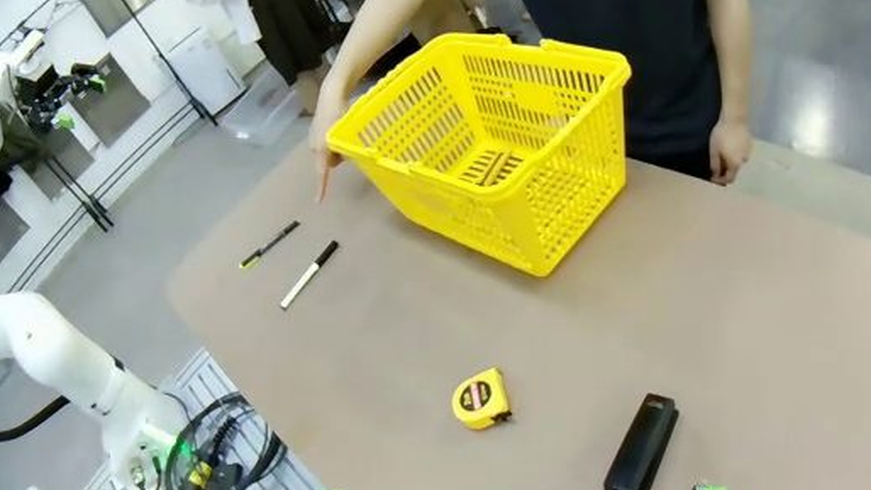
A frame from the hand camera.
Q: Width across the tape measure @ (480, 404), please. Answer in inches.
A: approx. 2 in
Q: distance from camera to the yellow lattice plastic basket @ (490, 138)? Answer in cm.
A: approx. 95 cm
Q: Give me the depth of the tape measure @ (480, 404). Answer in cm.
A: approx. 66 cm
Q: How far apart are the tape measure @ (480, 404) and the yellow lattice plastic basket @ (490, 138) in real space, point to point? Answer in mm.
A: approx. 471 mm
